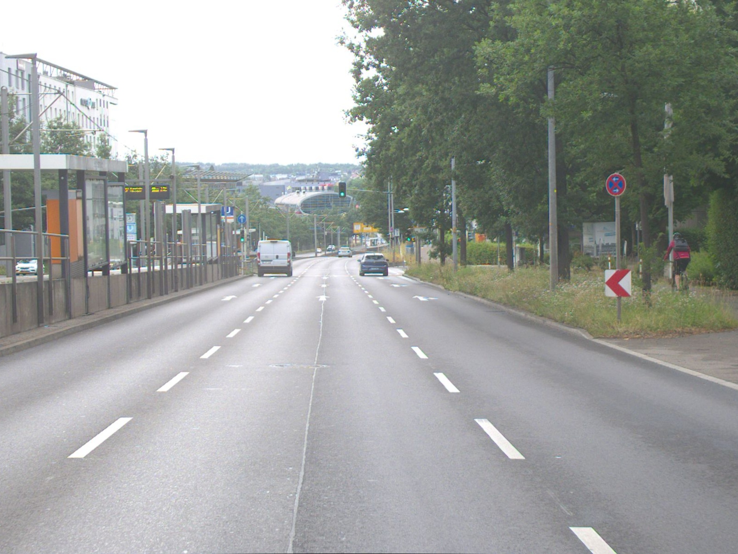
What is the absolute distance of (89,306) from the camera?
34.2m

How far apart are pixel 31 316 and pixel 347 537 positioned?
19869mm

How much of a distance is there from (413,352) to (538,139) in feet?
57.7

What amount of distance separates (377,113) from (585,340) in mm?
46153

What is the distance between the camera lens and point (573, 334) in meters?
29.6

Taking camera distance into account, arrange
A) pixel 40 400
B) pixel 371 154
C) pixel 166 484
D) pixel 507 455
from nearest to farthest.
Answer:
pixel 166 484 → pixel 507 455 → pixel 40 400 → pixel 371 154

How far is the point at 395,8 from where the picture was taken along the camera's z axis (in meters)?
39.2

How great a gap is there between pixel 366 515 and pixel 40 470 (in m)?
2.92

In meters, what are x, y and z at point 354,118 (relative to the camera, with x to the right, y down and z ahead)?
(-0.65, -7.32, 73.46)

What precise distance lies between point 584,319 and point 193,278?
28.2m

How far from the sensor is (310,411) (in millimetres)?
15687

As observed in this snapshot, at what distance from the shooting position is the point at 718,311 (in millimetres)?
31014

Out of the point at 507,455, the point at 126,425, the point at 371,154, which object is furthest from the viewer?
the point at 371,154

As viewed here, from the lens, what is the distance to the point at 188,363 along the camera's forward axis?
2205cm

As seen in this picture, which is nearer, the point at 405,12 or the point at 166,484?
the point at 166,484

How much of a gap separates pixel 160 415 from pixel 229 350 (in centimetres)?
1027

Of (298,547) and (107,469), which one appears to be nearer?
(298,547)

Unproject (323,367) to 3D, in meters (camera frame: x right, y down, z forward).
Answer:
(-0.62, 1.22, 21.40)

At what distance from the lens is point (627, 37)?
1206 inches

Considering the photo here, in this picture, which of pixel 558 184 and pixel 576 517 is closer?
pixel 576 517

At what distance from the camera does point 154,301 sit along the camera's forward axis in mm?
42498

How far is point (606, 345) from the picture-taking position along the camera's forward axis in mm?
26689

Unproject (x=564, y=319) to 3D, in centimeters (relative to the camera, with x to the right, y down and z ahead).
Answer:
(415, 90, 3366)
